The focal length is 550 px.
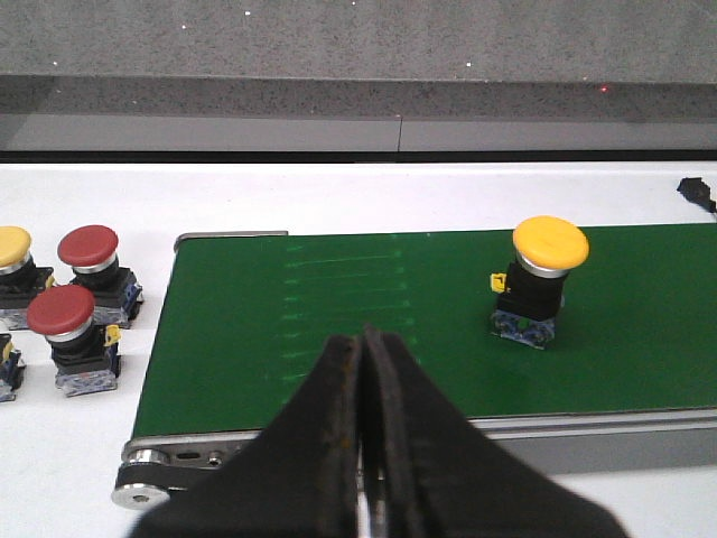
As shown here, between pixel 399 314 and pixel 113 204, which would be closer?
pixel 399 314

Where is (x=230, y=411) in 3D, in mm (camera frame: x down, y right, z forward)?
(89, -68, 292)

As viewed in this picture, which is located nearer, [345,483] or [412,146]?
[345,483]

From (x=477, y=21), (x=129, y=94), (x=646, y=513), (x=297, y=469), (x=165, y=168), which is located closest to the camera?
(x=297, y=469)

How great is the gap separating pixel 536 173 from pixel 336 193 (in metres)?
0.21

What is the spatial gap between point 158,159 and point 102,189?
2.59 inches

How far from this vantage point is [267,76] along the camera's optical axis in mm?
507

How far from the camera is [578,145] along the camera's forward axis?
1.911 feet

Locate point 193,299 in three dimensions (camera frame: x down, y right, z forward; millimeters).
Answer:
(35, -105, 348)

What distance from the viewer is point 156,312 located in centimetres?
42.6

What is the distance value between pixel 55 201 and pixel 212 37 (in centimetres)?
22.1

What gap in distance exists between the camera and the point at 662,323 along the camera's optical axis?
343 millimetres

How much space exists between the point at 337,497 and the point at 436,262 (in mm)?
320

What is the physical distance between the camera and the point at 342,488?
0.215 ft

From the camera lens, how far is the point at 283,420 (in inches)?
3.14

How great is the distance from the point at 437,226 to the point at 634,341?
0.693ft

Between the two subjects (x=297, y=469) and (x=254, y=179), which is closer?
(x=297, y=469)

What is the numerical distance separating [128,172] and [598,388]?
0.47m

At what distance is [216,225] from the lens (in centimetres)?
50.0

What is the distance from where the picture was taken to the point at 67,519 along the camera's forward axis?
314 mm

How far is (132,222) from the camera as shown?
1.638 ft

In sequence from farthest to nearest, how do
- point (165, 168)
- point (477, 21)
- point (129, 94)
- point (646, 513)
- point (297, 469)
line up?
1. point (477, 21)
2. point (165, 168)
3. point (129, 94)
4. point (646, 513)
5. point (297, 469)

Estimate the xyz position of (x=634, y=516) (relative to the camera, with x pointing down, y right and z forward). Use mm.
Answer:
(159, 161, 324)
